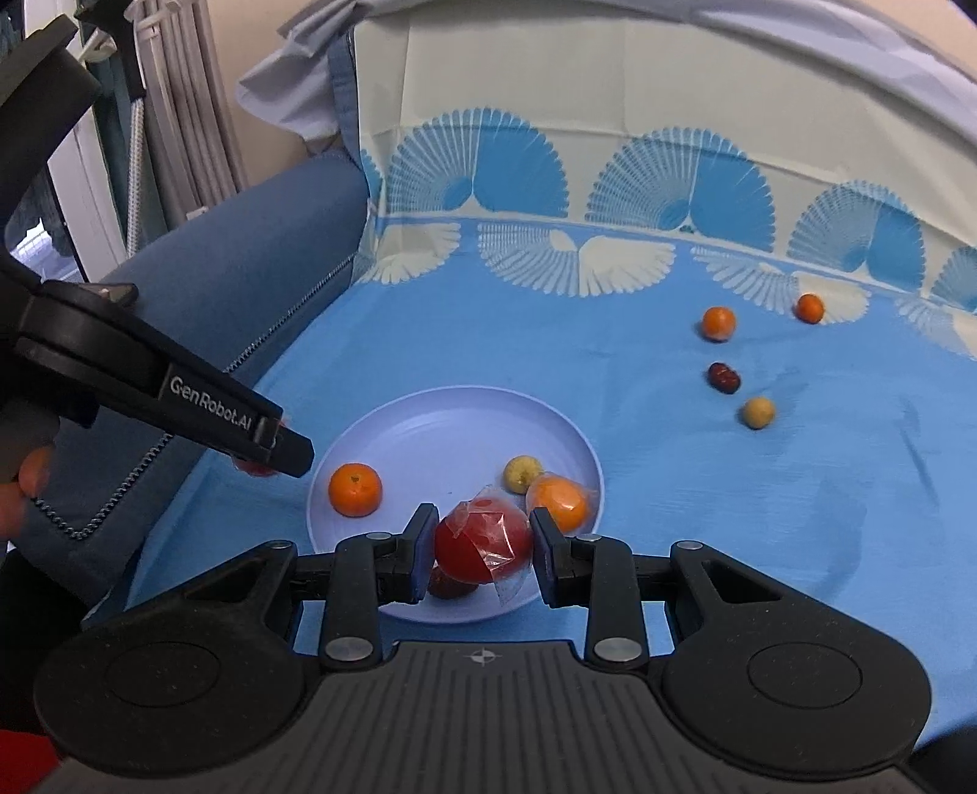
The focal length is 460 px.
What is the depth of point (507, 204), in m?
0.596
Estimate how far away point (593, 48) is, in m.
0.454
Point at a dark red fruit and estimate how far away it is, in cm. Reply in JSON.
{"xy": [720, 376], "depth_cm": 36.6}
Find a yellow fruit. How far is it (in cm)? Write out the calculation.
Pixel: (524, 469)
Edges: (507, 488), (534, 457)
Size in the image = √((534 - 507)² + (488 - 457)²) = 41 px
True size ≈ 2.7 cm
Distance = focal length × true size / size in the image = 460 × 2.7 / 41 = 30.3 cm
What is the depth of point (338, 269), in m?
0.565
